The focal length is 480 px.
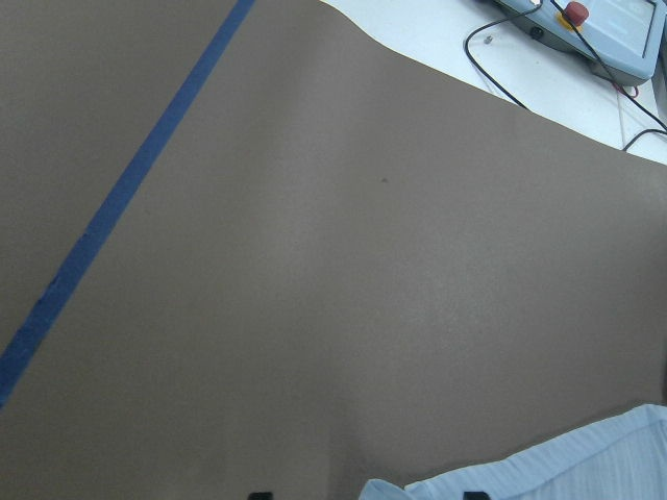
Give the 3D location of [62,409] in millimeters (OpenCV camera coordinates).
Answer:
(-100, 58, 178)

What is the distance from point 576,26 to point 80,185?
591 millimetres

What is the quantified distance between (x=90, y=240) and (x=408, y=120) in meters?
0.199

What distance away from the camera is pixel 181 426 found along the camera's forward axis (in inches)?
7.38

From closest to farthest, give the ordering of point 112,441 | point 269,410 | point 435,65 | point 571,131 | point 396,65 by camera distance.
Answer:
point 112,441 < point 269,410 < point 396,65 < point 571,131 < point 435,65

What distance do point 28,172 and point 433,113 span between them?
0.235 metres

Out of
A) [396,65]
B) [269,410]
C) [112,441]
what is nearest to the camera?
[112,441]

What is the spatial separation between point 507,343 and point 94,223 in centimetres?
20.8

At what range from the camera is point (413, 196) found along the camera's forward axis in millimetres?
281

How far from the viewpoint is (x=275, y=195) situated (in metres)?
0.253

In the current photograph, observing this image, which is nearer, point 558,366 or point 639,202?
point 558,366

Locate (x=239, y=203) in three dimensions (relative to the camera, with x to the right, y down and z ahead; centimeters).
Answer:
(-4.8, -2.5, 24.4)

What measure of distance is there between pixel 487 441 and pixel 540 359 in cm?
5.7

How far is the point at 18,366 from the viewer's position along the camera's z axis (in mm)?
181

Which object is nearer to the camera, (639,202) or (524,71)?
(639,202)

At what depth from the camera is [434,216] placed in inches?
10.94

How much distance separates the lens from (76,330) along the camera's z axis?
0.193 metres

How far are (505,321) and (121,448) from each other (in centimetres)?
19.0

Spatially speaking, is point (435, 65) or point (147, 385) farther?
point (435, 65)

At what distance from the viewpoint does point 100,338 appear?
0.194 metres

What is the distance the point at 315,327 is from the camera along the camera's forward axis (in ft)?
0.734

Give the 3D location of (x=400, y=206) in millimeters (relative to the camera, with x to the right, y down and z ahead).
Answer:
(38, -26, 274)

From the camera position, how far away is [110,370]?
0.190 m
